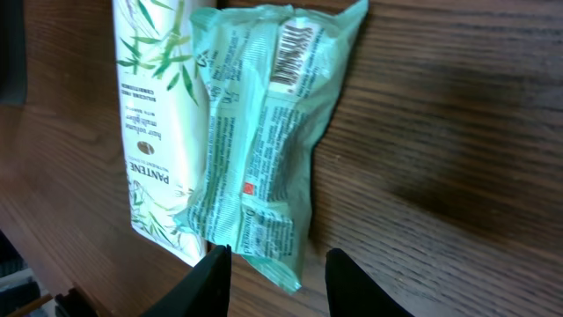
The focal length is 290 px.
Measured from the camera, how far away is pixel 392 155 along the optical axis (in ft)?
0.392

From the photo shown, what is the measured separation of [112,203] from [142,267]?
0.065 metres

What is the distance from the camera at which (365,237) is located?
130mm

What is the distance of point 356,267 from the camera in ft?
0.247

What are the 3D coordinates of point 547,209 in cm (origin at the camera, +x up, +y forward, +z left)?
(-1.7, 9.4, -9.0)

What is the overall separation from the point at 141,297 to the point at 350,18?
0.898ft

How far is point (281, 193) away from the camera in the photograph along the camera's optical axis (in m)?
0.126

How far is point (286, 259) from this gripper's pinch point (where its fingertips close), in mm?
30

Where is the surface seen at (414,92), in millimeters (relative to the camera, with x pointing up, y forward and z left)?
(25, 112, -54)

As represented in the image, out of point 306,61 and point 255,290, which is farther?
point 255,290

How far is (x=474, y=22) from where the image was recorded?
9.9 cm

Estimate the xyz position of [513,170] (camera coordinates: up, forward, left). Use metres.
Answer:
(-0.005, 0.098, -0.082)

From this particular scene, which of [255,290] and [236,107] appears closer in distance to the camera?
[236,107]

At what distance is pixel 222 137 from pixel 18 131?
1.381 feet

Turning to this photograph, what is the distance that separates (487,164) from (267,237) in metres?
0.089

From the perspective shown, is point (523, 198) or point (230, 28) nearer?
point (523, 198)

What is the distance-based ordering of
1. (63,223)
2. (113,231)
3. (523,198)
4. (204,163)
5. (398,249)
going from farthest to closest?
(63,223) → (113,231) → (204,163) → (398,249) → (523,198)

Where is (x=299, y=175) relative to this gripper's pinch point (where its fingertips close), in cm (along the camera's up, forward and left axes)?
(2.6, 3.9, -1.0)

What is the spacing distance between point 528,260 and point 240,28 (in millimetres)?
140

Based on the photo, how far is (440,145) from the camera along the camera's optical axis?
0.109 meters

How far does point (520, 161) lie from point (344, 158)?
0.063m

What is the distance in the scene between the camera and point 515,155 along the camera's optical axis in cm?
9.7

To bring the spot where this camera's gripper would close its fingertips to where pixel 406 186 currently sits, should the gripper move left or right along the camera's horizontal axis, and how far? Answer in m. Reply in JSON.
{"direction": "right", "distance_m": 0.053}

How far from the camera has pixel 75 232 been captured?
1.041 ft

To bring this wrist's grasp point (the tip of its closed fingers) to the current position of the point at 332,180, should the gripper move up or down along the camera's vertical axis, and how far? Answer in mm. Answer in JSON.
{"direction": "up", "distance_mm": 24}

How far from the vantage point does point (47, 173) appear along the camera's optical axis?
344mm

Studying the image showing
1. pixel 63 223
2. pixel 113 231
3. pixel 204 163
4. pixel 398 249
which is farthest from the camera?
pixel 63 223
